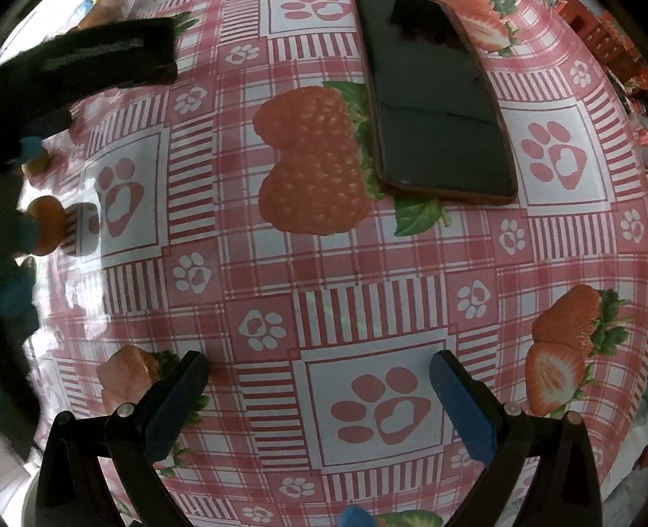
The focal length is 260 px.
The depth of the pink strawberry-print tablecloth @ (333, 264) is 29 cm.
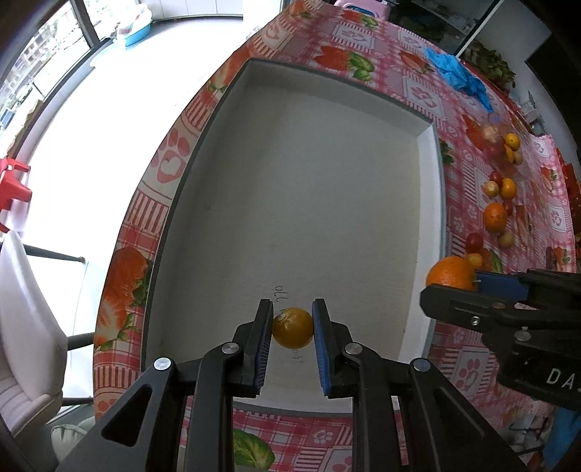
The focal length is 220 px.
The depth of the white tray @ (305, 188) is 19 cm.
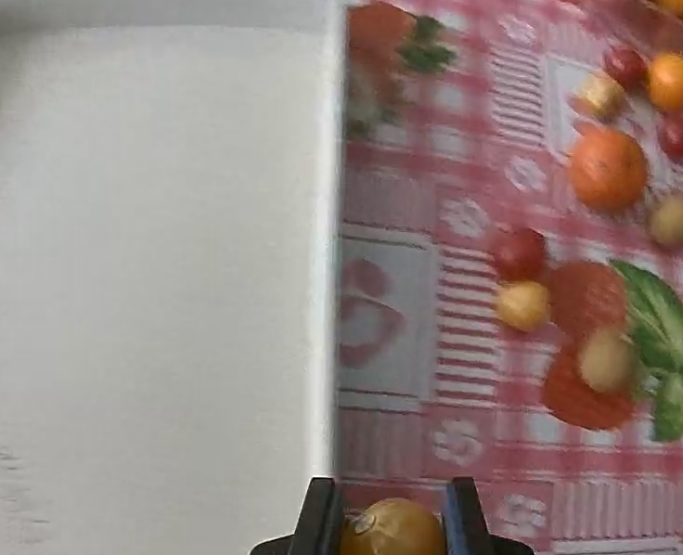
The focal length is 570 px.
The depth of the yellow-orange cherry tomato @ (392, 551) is 11 cm.
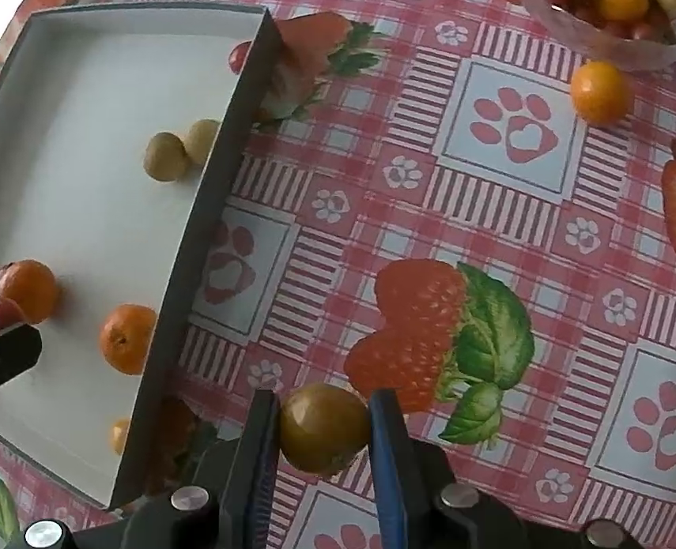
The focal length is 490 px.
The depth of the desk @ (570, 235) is 23 cm.
